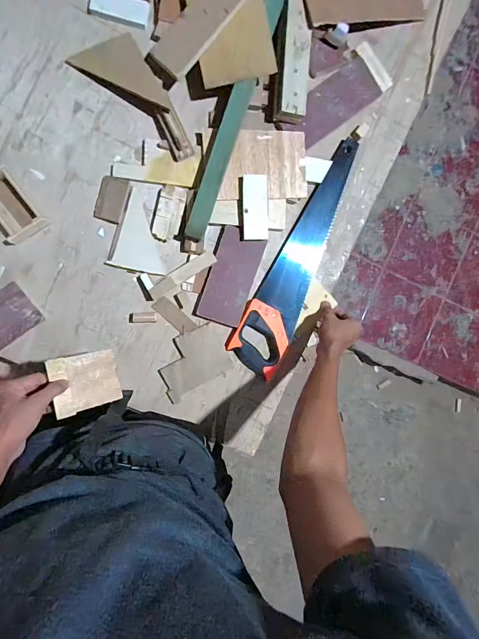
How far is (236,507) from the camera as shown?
1.43 metres

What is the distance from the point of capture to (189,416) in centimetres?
71.4

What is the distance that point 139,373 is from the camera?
2.280 feet

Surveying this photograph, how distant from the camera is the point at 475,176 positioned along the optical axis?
1446mm

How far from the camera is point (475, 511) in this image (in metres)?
1.65

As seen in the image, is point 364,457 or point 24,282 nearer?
point 24,282

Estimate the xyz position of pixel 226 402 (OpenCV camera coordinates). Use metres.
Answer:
(-0.028, 0.179, 0.729)

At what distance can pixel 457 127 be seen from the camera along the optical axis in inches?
55.45

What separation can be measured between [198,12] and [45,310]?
614 millimetres

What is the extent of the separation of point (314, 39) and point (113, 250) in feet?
1.93

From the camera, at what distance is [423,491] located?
161.8 cm

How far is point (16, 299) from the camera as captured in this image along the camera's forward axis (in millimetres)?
630

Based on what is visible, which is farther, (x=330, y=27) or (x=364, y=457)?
(x=364, y=457)

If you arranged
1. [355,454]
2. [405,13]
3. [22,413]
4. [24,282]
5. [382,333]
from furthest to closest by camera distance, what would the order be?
1. [355,454]
2. [382,333]
3. [405,13]
4. [24,282]
5. [22,413]

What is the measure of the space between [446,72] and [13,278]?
178.1cm

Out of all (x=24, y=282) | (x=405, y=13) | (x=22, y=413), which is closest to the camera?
(x=22, y=413)

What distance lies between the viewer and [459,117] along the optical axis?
1.41m

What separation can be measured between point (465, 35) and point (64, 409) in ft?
6.77

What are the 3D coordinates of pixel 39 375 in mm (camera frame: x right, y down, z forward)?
(-306, 85, 517)

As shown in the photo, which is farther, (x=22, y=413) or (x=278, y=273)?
(x=278, y=273)

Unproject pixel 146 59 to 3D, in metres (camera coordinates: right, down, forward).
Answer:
(-0.177, -0.492, 0.639)

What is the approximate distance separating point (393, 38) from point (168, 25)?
1.586 ft

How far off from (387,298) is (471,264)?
0.40 metres
